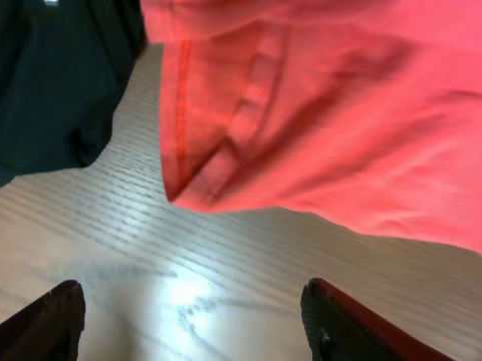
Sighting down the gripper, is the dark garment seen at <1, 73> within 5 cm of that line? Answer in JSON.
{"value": false}

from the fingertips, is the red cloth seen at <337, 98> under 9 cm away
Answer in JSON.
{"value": false}

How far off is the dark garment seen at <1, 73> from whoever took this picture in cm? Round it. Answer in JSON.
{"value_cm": 20}

